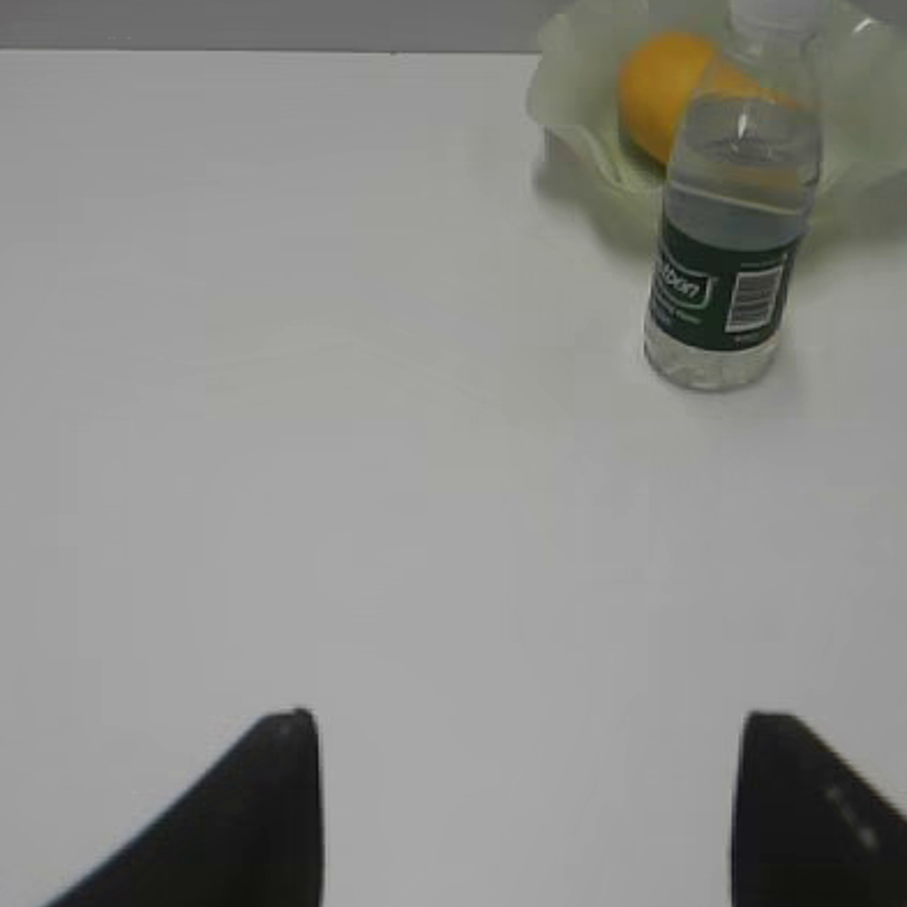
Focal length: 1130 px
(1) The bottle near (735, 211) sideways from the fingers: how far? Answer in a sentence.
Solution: To be in line with the bottle near (735, 211), the fingertips should slide 8.4 centimeters right.
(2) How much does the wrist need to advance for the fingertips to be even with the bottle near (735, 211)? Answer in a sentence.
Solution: Depth-wise, along the approach, the bottle near (735, 211) lies in front of the fingers by 34.2 centimeters.
